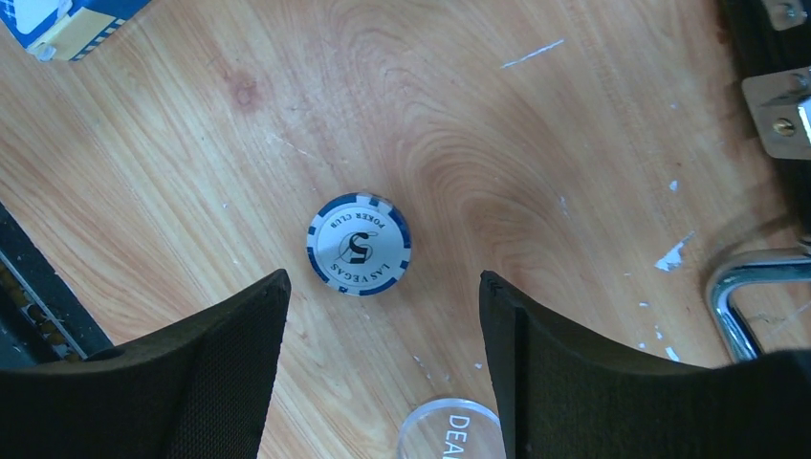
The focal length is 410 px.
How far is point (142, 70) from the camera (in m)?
0.152
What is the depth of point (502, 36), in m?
0.141
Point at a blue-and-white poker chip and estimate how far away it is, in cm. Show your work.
Position in the image: (359, 236)
Edge pixels: (307, 244), (410, 244)
Size in the image = 410 - 307 = 103 px
True size ≈ 4.0 cm
Distance = focal length · true size / size in the image = 410 · 4.0 / 103 = 15.9 cm
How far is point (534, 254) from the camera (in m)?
0.160
